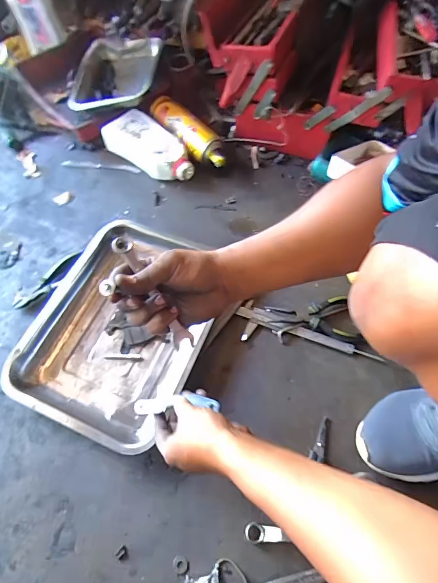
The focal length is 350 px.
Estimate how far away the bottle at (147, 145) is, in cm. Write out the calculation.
Opposite edges: (108, 123), (193, 175)
Actual span ≈ 21.8 cm
Span in pixels = sqrt((193 - 108)^2 + (175 - 123)^2) = 100 px
Depth = focal length * actual span / span in pixels = 350 * 21.8 / 100 = 76.3 cm
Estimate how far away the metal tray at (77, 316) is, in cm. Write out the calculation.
Opposite edges: (165, 235), (67, 428)
Actual span ≈ 36.0 cm
Span in pixels = sqrt((165 - 67)^2 + (428 - 235)^2) = 216 px
Depth = focal length * actual span / span in pixels = 350 * 36.0 / 216 = 58.3 cm
